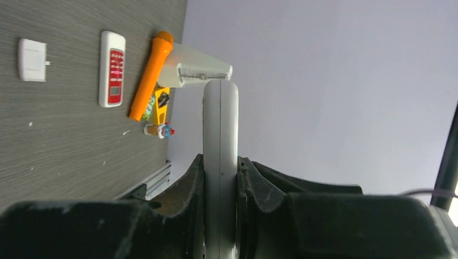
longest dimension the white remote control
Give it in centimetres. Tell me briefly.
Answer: Roughly 13.1 cm.
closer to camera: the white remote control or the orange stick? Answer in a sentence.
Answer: The white remote control is closer to the camera.
